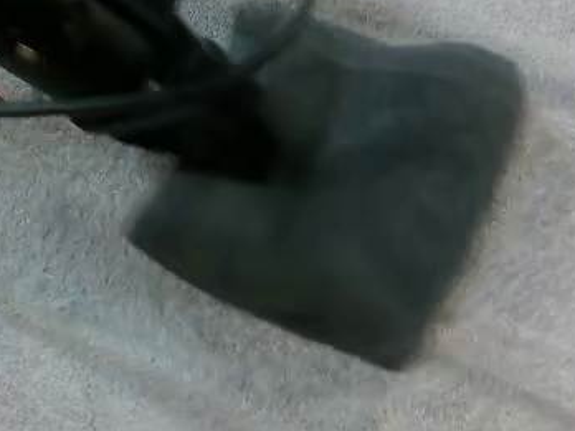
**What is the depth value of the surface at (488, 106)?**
19.1in.

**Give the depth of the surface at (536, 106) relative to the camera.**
19.0in.

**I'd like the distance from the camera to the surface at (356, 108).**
19.6in.

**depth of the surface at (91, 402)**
18.0in.

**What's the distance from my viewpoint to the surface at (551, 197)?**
18.2in.

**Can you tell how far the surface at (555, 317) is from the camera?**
17.2in.

